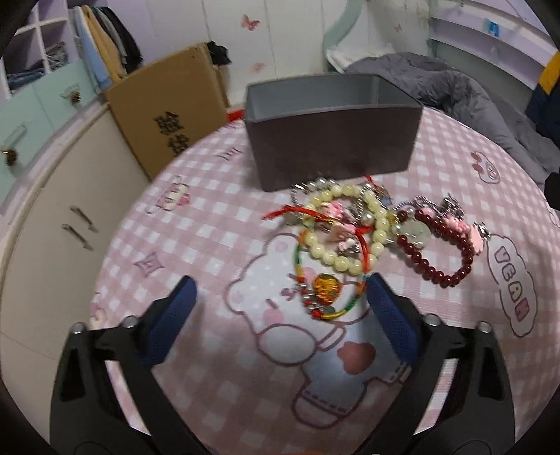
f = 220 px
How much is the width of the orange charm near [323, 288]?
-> 1.8 cm
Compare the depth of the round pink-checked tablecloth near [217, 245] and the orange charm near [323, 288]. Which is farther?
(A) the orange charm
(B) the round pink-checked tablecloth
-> B
